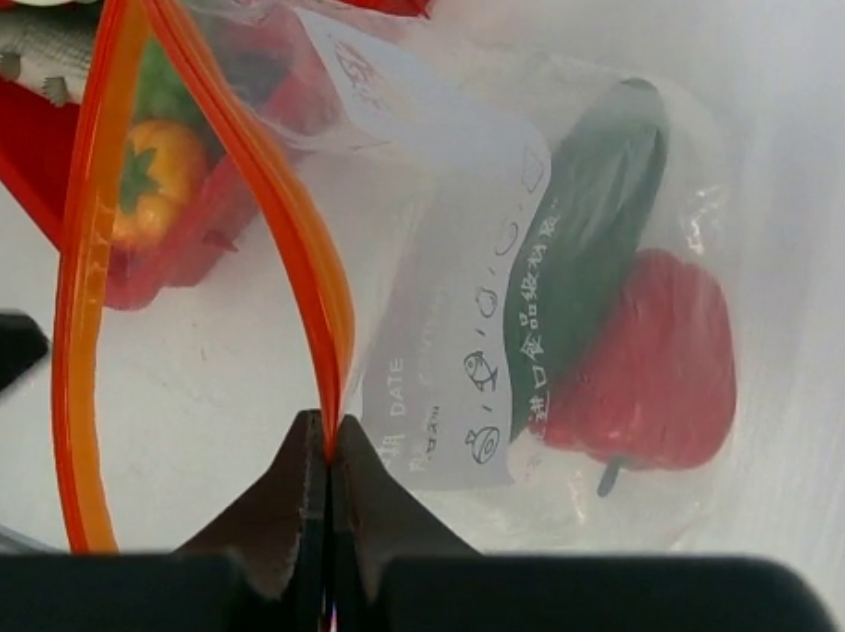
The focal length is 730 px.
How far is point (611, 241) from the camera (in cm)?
30.8
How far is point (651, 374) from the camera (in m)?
0.310
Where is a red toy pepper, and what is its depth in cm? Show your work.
Position in the image: (648, 401)
Edge pixels: (603, 476), (718, 285)
Span in pixels = sqrt((718 - 603)**2 + (476 - 285)**2) = 223 px
Physical span ~ 10.3 cm
Depth = focal length * physical span / span in pixels = 730 * 10.3 / 223 = 33.7 cm
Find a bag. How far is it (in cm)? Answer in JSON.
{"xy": [544, 355], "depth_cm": 30.1}
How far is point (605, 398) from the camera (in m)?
0.305
